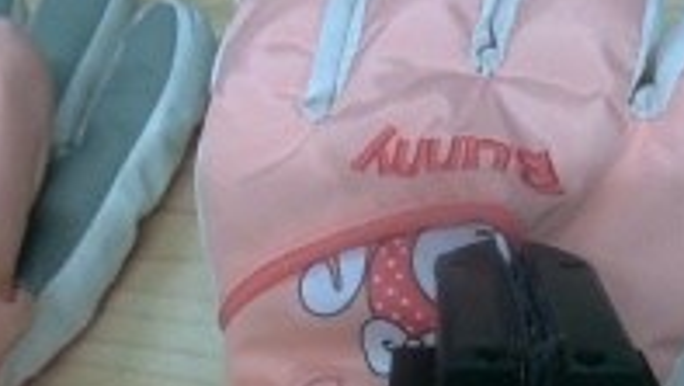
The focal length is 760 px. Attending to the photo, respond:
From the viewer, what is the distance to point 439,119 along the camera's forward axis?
0.125m

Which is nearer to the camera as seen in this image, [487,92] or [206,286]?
[487,92]

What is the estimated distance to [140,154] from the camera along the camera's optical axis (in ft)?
0.667

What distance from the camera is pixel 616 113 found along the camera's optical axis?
0.125m

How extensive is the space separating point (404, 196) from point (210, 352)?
0.093 meters

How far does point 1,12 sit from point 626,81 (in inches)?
7.31

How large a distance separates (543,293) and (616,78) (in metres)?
0.055

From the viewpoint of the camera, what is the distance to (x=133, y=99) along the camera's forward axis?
0.688ft

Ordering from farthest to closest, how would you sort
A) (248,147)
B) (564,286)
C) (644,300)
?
(248,147) → (644,300) → (564,286)

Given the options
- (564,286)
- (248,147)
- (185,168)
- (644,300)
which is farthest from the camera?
(185,168)

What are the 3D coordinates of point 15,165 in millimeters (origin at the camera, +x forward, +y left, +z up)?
(179, 72, 6)

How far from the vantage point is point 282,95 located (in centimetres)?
13.9

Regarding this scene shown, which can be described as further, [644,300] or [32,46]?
[32,46]

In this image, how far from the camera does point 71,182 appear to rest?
0.645 feet

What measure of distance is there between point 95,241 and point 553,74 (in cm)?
11.9

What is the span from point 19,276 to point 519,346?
0.455ft

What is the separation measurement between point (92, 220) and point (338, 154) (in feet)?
0.292

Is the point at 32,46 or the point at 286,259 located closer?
the point at 286,259

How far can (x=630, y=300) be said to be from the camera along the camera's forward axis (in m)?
0.115

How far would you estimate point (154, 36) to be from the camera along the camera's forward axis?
21.7 cm

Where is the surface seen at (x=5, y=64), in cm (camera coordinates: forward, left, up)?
(18.3, 7.5, 2.8)

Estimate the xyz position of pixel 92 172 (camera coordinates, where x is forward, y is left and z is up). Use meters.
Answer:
(0.199, 0.062, 0.005)

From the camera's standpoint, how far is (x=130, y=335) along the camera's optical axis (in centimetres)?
20.0
